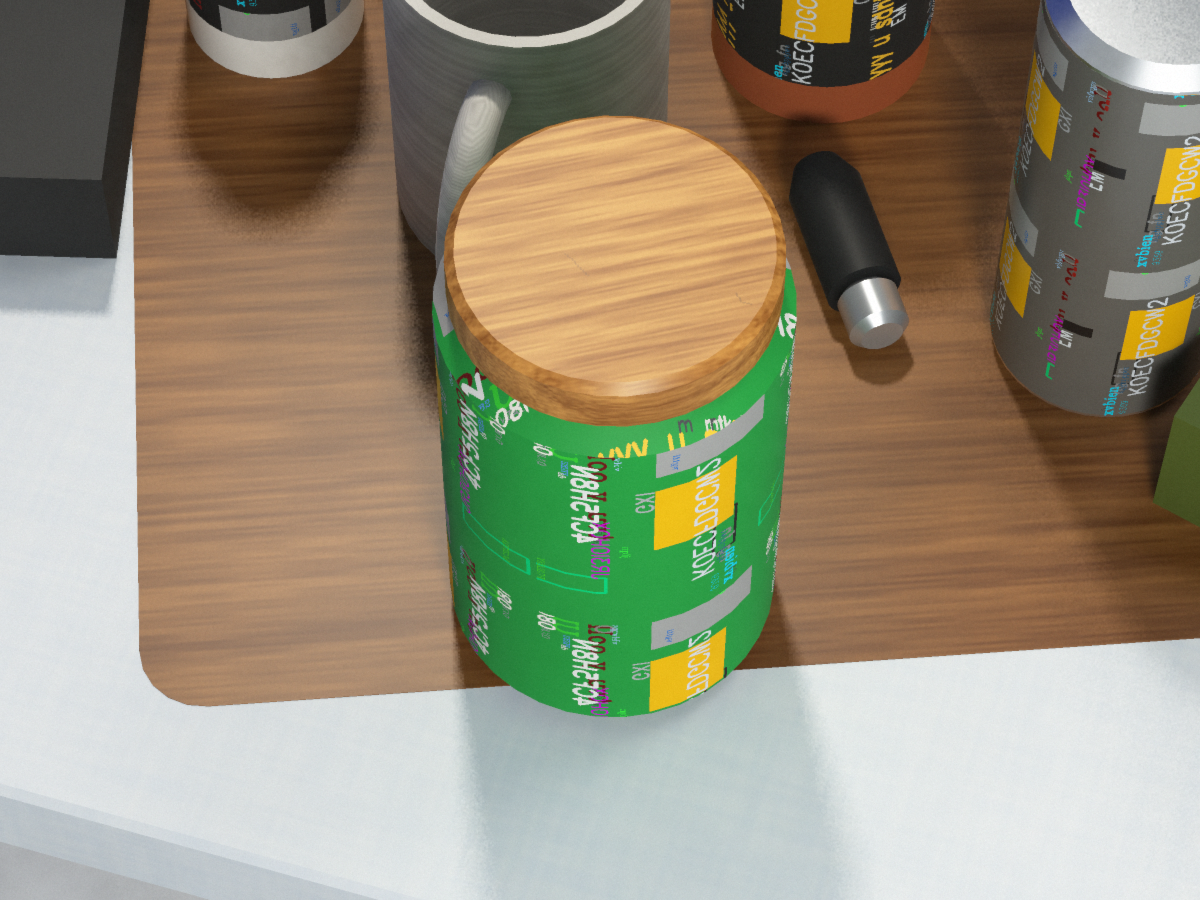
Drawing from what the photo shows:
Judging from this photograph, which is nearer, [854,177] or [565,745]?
[565,745]

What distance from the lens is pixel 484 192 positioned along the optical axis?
74.1 centimetres

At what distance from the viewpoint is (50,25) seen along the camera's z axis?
0.90 metres

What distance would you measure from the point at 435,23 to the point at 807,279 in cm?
12.9

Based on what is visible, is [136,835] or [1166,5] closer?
[1166,5]

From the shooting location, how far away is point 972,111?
0.92m

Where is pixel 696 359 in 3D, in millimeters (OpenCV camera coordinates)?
(19, -18, 720)

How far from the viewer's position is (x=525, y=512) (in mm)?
759

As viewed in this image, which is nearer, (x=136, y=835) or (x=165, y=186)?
(x=136, y=835)

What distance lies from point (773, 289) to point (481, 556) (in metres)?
0.10

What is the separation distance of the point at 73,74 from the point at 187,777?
0.18 m

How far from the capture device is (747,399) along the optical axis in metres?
0.74

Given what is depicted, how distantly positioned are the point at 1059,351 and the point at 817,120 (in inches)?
4.10

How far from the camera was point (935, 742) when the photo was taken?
829 millimetres

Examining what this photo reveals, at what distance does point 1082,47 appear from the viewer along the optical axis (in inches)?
30.23

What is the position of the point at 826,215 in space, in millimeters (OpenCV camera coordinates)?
(55, -57, 885)

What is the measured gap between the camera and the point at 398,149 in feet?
2.90

